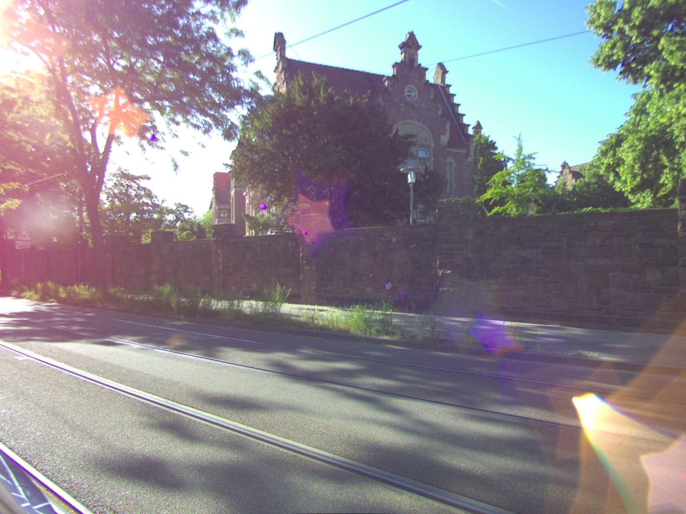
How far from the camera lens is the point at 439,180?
19.8 m

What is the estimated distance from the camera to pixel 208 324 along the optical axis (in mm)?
10714

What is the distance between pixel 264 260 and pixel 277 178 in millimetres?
6336

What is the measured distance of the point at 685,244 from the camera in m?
7.61

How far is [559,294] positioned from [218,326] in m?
7.80

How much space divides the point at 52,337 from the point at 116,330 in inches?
53.2

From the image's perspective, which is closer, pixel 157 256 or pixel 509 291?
pixel 509 291

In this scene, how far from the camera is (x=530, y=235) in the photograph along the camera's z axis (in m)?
9.31

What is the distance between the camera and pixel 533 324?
9.13 m

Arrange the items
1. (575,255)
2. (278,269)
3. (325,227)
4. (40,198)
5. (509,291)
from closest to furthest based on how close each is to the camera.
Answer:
(575,255) < (509,291) < (325,227) < (278,269) < (40,198)

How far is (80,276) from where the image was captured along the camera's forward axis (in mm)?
24144

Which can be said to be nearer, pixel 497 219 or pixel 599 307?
pixel 599 307

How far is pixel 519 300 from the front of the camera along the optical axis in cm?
952

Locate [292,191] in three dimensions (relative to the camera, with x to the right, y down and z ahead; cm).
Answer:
(-215, -269, 1816)

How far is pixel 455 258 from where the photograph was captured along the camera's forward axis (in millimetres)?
10340

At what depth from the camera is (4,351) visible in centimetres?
750

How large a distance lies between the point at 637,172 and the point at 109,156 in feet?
59.7

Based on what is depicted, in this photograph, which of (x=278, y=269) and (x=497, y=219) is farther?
(x=278, y=269)

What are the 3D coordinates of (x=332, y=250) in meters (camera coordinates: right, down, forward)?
(-0.32, -0.18, 12.92)

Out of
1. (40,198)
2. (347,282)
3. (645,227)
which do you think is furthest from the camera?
(40,198)

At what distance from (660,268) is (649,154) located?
340 inches

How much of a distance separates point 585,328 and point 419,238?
424cm

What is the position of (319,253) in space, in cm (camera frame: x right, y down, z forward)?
(-72, -10, 1322)
